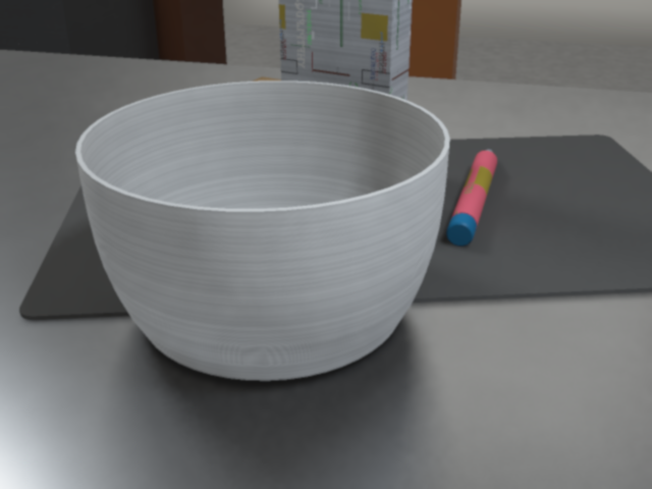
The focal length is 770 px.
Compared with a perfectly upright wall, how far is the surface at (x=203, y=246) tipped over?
2°
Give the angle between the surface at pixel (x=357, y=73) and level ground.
90°
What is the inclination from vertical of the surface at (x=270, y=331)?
14°
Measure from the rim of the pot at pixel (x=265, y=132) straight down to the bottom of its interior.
81 millimeters
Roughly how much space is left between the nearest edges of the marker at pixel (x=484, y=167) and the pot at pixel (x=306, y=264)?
37 millimeters
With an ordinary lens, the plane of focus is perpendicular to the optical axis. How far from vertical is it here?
28°
